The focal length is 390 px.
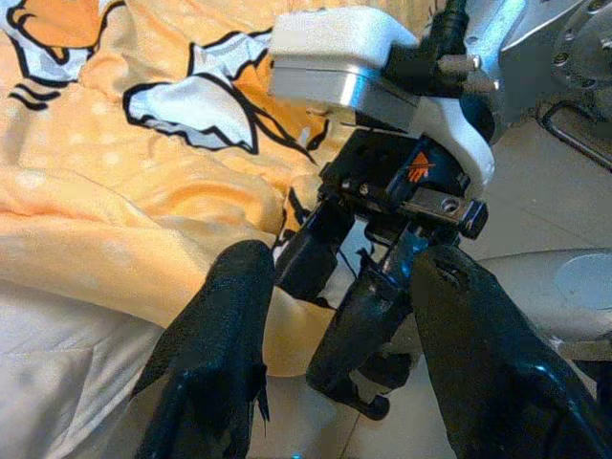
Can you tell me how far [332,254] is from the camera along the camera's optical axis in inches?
7.71

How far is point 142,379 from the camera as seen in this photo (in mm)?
63

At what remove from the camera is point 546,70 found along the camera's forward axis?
179 mm

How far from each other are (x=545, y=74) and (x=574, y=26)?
0.022 meters

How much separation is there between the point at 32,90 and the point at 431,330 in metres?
0.357

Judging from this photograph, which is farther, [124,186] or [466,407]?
[124,186]

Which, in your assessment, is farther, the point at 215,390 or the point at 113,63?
the point at 113,63

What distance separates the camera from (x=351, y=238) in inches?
8.21

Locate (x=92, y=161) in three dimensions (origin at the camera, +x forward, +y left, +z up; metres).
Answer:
(0.285, 0.159, 0.055)

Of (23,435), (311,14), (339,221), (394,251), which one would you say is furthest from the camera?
(23,435)

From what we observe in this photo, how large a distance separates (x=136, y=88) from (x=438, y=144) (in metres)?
0.270

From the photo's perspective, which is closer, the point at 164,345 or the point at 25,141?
the point at 164,345

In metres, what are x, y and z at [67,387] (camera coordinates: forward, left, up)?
(0.261, 0.161, -0.100)

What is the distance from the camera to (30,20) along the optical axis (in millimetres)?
354

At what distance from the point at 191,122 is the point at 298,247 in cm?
20.5

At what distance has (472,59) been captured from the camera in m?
0.112

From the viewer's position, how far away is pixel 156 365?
0.064 metres

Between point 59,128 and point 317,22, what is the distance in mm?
261

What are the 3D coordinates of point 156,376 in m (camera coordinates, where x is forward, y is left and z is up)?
(0.062, 0.024, -0.022)

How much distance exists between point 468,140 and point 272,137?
225mm

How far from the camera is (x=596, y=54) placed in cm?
16.5

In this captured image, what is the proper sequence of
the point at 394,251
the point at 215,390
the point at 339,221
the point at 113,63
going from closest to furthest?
the point at 215,390
the point at 394,251
the point at 339,221
the point at 113,63

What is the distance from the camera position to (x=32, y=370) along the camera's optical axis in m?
0.246
